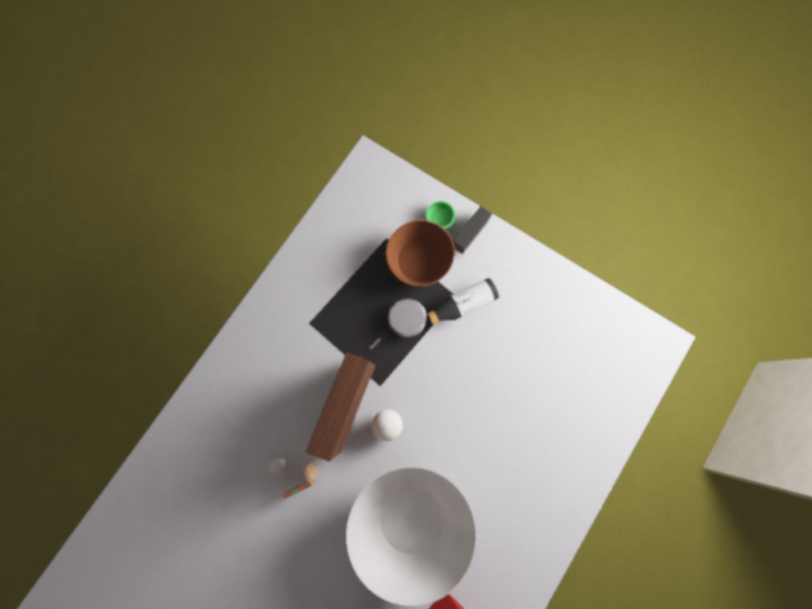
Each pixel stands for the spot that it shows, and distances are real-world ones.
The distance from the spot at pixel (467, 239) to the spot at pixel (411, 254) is 0.136 m.
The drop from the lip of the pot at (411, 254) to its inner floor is 0.063 m.
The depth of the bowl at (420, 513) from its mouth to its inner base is 0.098 m.
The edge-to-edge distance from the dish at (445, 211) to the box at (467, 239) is 0.028 m.
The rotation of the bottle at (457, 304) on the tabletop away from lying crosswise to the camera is 26 deg.
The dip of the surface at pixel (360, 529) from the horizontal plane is 59 deg.
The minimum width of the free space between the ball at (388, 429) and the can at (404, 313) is 0.165 m.
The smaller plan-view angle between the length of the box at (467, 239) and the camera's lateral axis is 52 deg.
